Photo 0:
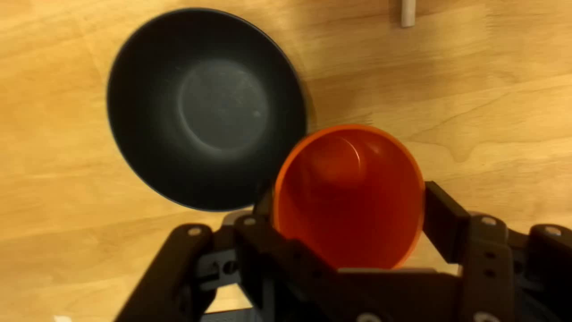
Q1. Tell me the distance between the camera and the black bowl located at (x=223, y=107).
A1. around 33.4 centimeters

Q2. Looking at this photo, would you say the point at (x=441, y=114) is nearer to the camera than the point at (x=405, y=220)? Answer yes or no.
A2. no

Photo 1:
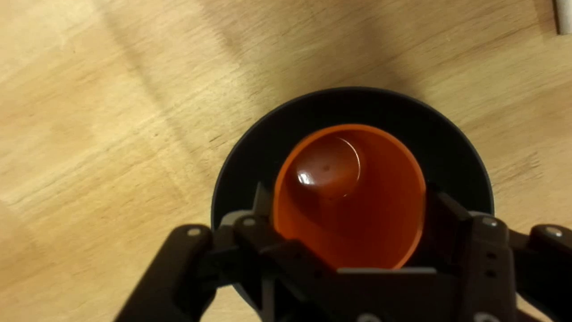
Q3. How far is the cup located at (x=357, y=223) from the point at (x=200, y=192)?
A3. around 13.3 centimeters

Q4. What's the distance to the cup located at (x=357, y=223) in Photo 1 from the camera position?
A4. around 21.4 centimeters

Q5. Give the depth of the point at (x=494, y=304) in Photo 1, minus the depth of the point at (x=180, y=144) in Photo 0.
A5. -26.9 centimeters

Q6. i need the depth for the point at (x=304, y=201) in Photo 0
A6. around 23.0 centimeters

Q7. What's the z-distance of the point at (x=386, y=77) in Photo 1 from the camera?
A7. around 23.7 centimeters

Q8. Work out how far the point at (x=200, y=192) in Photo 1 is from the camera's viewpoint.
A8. around 27.3 centimeters

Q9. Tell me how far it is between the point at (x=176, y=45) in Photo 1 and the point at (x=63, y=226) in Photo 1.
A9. around 19.2 centimeters

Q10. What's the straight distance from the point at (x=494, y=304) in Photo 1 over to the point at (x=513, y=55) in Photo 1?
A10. around 21.7 centimeters

